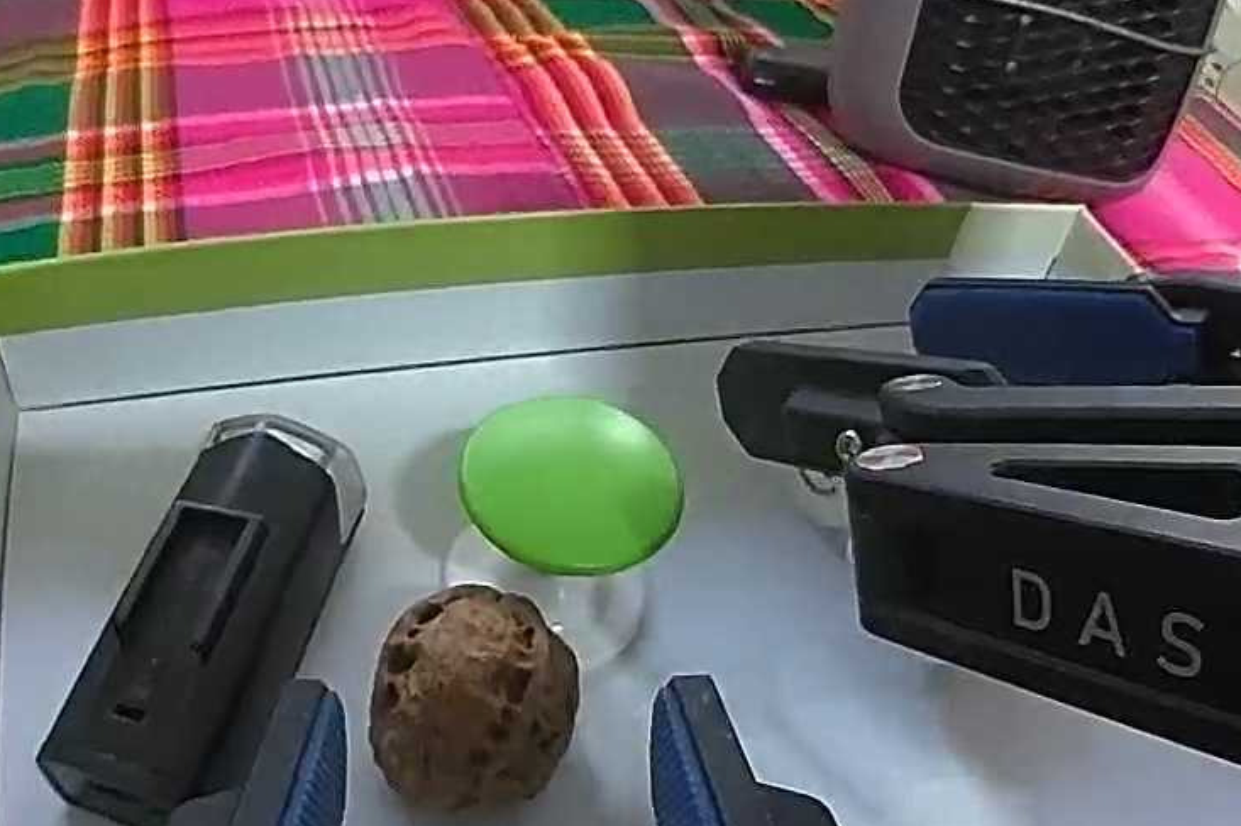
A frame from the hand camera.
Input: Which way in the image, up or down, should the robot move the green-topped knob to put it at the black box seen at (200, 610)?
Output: down
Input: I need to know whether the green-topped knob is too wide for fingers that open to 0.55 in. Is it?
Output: yes
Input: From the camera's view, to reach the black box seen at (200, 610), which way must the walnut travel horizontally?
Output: left
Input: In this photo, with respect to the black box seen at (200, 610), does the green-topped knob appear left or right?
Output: right
